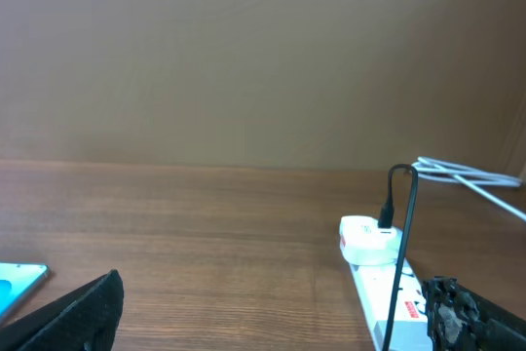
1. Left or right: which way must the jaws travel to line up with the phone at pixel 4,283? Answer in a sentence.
It's left for the phone at pixel 4,283.
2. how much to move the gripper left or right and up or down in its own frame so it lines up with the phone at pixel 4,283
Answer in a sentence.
Shift 280 millimeters to the left and 164 millimeters down.
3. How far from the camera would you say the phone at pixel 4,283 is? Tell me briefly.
Approximately 322 millimeters.
